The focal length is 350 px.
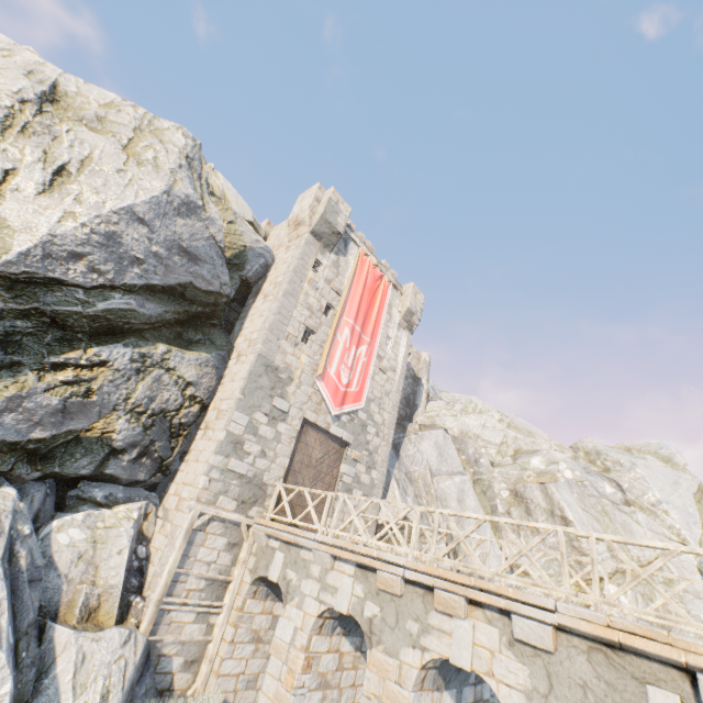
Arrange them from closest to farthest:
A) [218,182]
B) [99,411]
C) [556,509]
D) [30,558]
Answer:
[30,558] → [99,411] → [218,182] → [556,509]

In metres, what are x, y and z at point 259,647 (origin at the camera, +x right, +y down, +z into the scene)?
(-2.85, 9.19, 10.91)

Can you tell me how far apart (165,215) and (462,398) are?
85.4 ft

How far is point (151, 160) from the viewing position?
1192 cm

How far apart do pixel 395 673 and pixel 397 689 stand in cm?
23

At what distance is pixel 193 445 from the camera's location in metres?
12.5

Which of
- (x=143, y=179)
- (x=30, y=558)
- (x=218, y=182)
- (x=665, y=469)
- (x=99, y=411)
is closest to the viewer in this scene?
(x=30, y=558)

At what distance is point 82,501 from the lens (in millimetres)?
10023

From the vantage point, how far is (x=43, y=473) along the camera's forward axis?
894cm

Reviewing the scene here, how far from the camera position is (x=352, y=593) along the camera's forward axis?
8.62 m

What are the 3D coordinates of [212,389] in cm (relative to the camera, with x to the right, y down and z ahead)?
(-528, 144, 1337)

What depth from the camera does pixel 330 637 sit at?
9.27 m

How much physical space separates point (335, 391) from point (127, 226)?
9.52 meters

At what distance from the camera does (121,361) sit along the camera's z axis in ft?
33.7

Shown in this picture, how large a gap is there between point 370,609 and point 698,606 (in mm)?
19281

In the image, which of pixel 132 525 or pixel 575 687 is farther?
pixel 132 525

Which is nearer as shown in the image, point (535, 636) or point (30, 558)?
point (535, 636)

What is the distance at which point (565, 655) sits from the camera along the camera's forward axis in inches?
227

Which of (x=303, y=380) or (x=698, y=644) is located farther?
(x=303, y=380)

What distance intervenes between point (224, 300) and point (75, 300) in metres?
5.61

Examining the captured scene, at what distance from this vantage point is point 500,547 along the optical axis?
20000 mm

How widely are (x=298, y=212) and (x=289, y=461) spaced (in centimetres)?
1144

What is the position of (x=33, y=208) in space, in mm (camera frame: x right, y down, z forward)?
(-7704, -3473, 8516)
